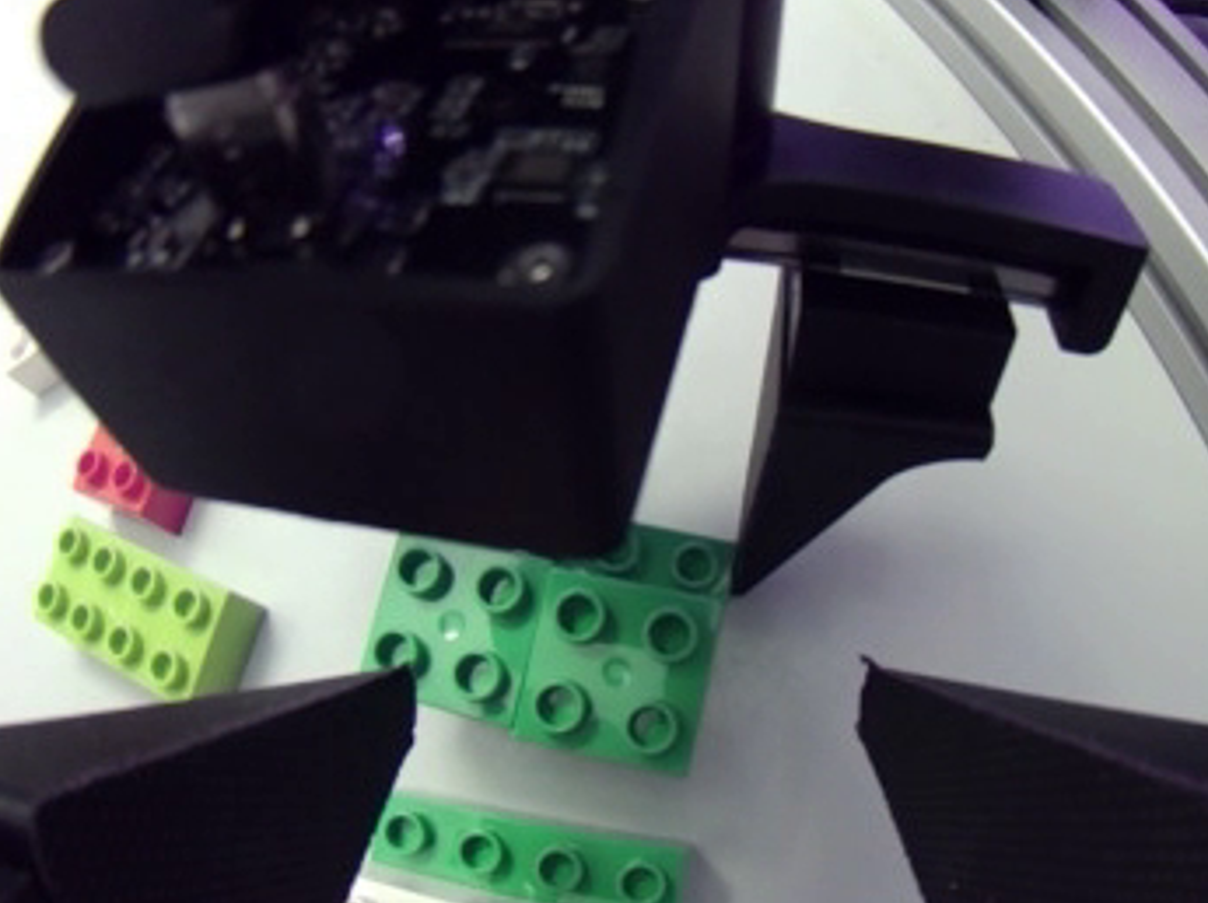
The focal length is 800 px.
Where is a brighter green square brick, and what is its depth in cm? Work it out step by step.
Location: (463, 593)
Edge pixels: (379, 607), (532, 645)
Size in the image = sqrt((532 - 379)**2 + (645 - 607)**2) = 158 px
True size ~ 2.9 cm
Depth = focal length * true size / size in the image = 800 * 2.9 / 158 = 14.7 cm
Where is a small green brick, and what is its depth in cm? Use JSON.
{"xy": [120, 603], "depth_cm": 16.8}
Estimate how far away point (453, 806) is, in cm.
14.7
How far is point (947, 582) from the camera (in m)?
0.172
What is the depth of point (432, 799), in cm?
14.9
